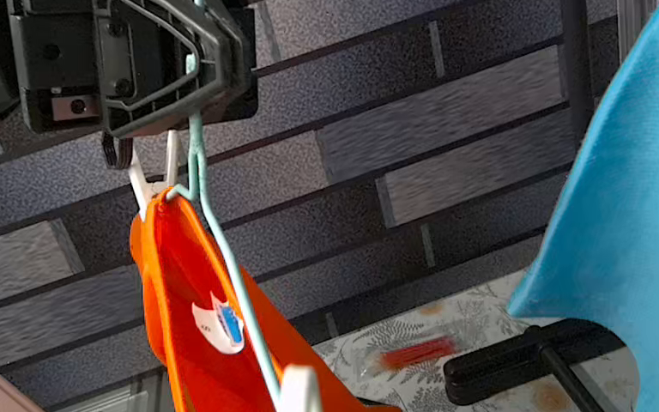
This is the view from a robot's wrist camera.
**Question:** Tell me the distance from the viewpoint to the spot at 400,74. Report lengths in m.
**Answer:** roughly 0.76 meters

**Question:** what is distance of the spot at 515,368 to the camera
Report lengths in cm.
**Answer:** roughly 68 centimeters

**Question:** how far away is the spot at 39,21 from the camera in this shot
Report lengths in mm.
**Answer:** roughly 212 millimeters

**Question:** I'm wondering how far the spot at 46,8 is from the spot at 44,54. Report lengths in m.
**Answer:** roughly 0.02 meters

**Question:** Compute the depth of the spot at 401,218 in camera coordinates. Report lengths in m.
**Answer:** roughly 0.84 meters

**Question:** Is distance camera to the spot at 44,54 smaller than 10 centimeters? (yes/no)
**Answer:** no

